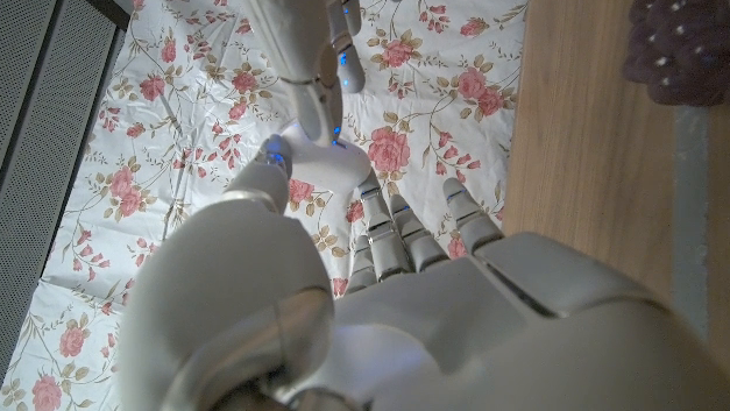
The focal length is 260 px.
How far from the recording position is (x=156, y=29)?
1.941ft

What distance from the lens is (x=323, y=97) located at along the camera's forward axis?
9.1 centimetres

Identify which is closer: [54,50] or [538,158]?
[538,158]

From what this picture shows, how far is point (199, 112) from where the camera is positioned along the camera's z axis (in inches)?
21.13

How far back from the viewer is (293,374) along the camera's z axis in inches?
2.05

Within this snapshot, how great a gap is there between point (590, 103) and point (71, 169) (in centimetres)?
166.3

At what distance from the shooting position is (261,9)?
6.9 cm

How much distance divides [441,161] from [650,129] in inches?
11.18

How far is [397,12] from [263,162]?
0.572 meters

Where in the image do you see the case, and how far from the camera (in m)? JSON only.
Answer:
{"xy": [319, 158], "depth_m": 0.133}

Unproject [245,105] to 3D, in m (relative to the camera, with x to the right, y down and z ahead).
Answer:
(-0.243, -0.185, 0.519)

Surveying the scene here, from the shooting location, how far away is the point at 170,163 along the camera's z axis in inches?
20.57

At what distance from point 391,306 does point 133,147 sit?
696mm

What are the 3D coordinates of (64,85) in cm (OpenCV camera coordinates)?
(-119.5, -43.8, 100.6)

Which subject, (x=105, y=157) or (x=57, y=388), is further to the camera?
(x=105, y=157)

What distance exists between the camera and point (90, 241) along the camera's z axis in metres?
0.505

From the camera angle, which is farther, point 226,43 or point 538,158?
point 226,43

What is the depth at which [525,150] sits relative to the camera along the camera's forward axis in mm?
391
